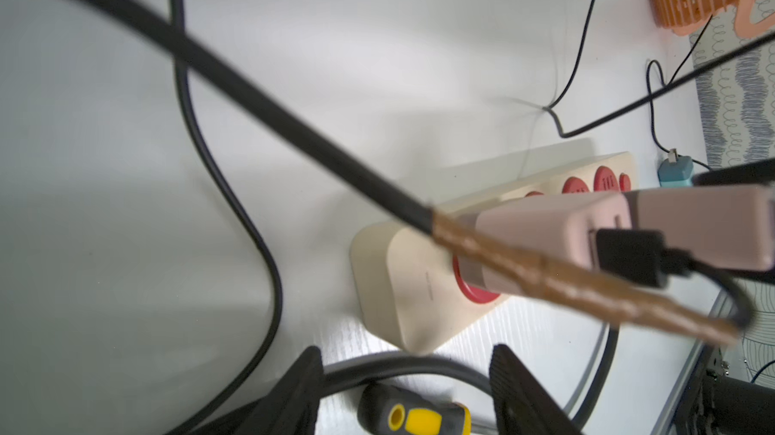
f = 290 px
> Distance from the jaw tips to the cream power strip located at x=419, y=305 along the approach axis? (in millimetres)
13 mm
